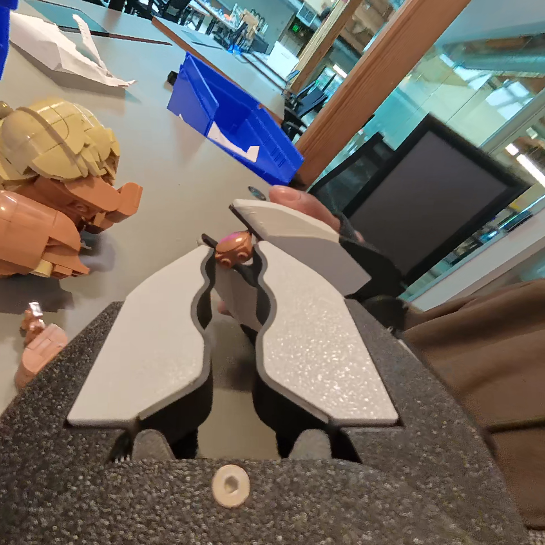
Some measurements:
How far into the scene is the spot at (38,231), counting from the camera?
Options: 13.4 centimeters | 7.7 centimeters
13.4 centimeters
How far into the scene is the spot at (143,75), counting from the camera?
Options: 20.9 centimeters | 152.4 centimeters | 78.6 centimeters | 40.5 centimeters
78.6 centimeters
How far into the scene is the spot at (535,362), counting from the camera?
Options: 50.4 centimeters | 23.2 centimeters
23.2 centimeters
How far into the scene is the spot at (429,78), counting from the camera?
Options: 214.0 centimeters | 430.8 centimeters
430.8 centimeters
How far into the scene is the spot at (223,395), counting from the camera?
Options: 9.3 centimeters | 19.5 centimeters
19.5 centimeters
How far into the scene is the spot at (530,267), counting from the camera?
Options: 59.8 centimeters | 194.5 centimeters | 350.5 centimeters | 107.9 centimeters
194.5 centimeters
